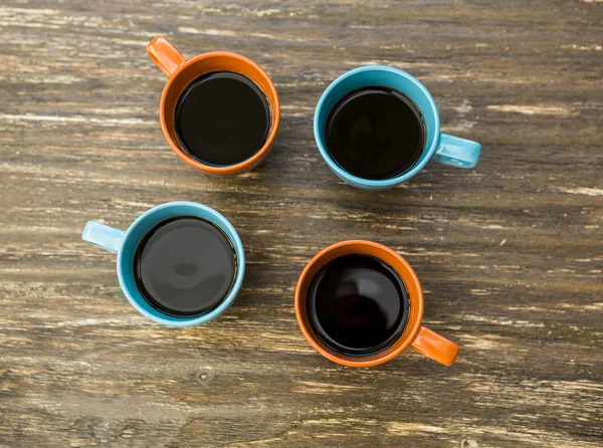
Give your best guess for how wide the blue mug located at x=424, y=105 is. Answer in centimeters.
8.0 cm
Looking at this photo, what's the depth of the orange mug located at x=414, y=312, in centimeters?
55.9 cm
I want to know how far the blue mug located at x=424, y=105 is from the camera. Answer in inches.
22.6 in
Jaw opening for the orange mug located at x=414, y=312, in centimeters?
7.7 cm
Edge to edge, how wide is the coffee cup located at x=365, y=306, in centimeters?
8.4 cm
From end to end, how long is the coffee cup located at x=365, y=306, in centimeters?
11.9 cm
